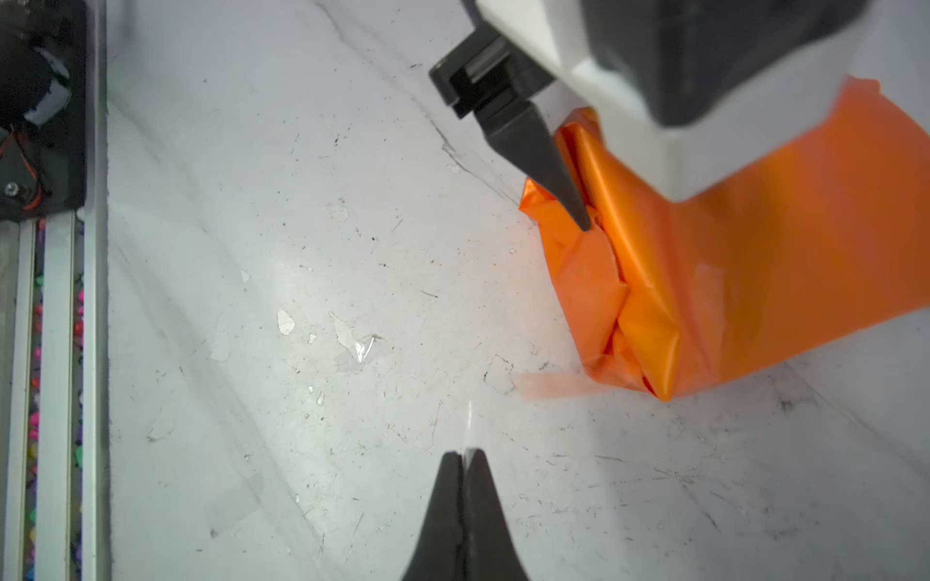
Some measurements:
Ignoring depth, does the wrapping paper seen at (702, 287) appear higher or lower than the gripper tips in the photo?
Higher.
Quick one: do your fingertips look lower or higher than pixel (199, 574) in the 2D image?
Higher.
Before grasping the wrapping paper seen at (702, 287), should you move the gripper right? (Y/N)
Y.
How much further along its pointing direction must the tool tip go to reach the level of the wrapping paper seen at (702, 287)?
Approx. 7 centimeters.
